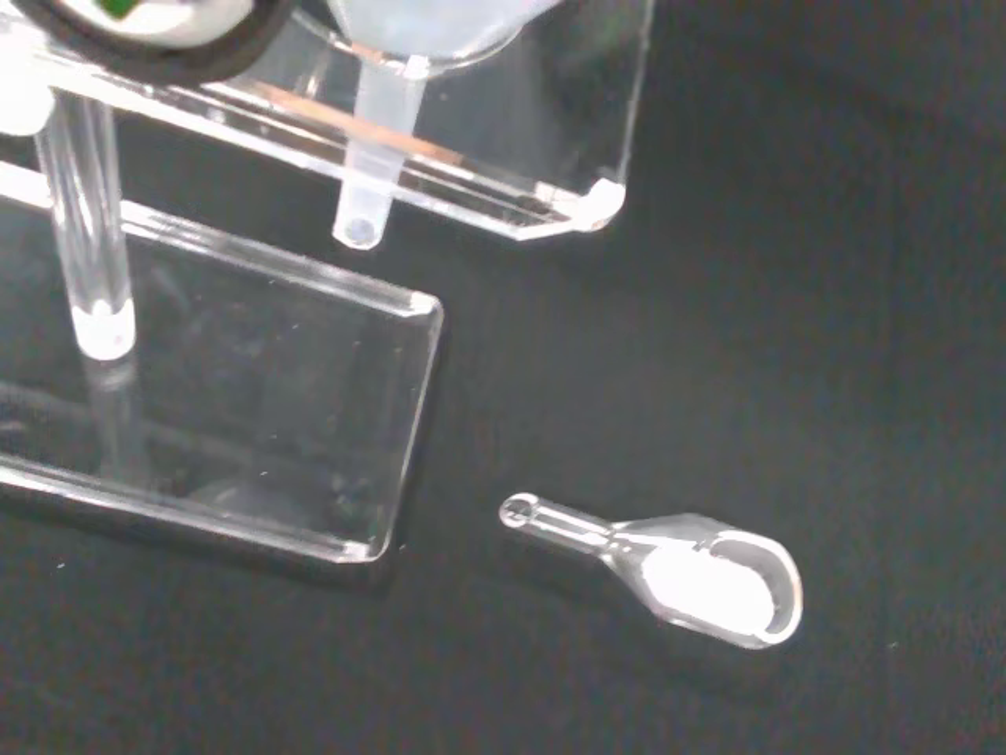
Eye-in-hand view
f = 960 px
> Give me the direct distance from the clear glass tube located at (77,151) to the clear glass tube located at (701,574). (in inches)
around 9.1 inches
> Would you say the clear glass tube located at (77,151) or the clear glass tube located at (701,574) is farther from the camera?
the clear glass tube located at (701,574)
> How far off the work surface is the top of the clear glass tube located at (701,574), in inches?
around 0.8 inches
